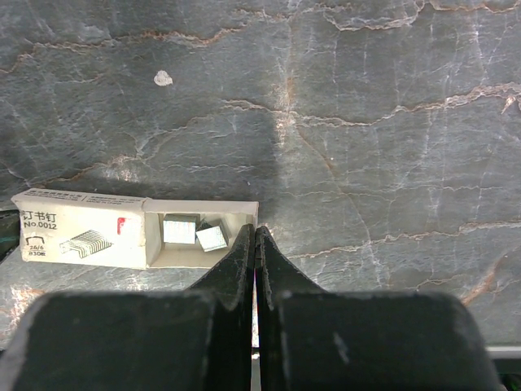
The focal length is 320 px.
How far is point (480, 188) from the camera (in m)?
0.165
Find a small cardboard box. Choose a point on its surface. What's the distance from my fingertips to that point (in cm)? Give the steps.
Where the fingertips would meet: pixel (254, 234), depth ≈ 14.9 cm
Small cardboard box: pixel (81, 229), depth ≈ 13.6 cm
Forward = object depth − fingertip depth = 13.6 − 14.9 = -1.3 cm
Right of the fingertips ≈ -7.4 cm
Down from the fingertips ≈ -0.4 cm
Total distance = √(forward² + right² + down²) = √((-1.3)² + (-7.4)² + (-0.4)²) = 7.5 cm
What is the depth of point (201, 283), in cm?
8.5
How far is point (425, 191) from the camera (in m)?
0.163
